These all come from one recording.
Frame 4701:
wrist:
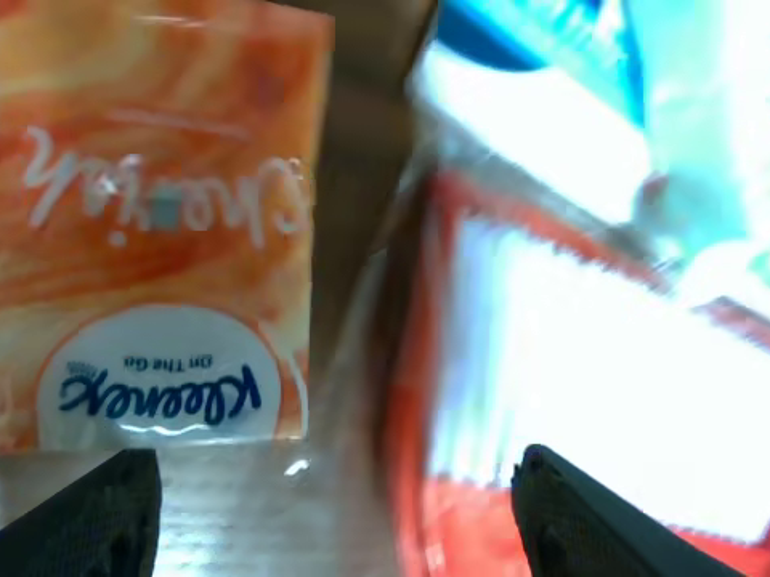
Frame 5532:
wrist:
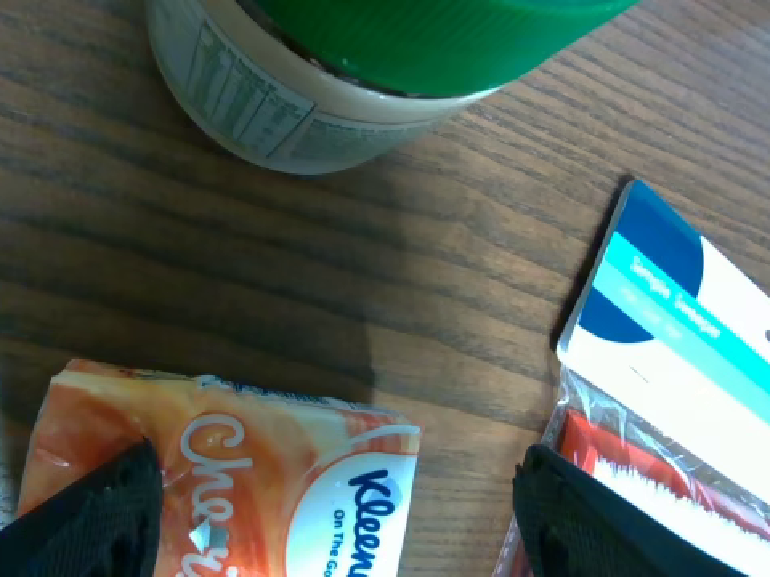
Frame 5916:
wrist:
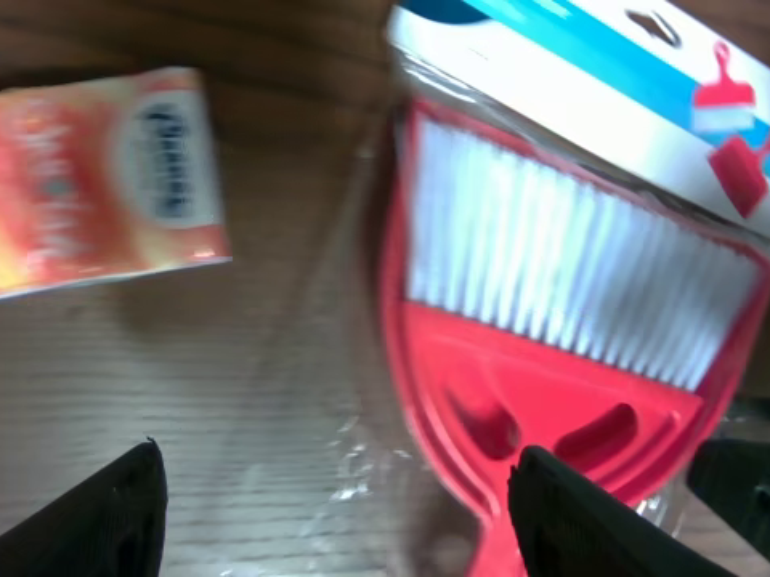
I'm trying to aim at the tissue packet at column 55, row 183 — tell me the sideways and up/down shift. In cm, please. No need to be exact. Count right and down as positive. (-7, -4)
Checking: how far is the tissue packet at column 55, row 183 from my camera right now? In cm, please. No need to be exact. 13
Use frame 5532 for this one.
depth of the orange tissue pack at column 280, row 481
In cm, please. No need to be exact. 10
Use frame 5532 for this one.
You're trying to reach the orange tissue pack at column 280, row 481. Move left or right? left
